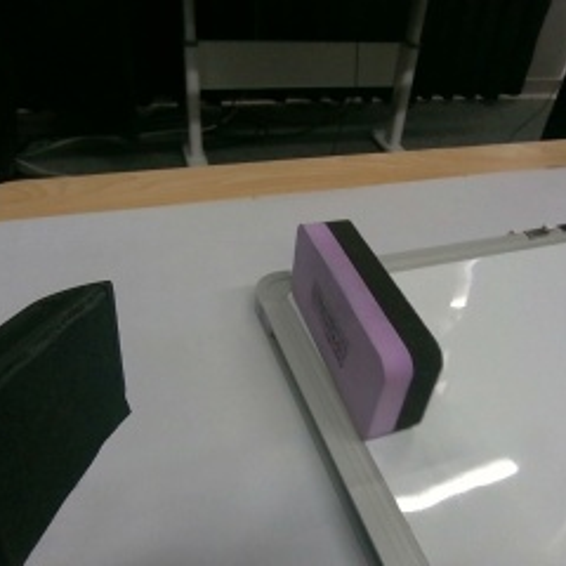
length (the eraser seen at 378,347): 109 millimetres.
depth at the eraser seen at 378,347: 207 millimetres.
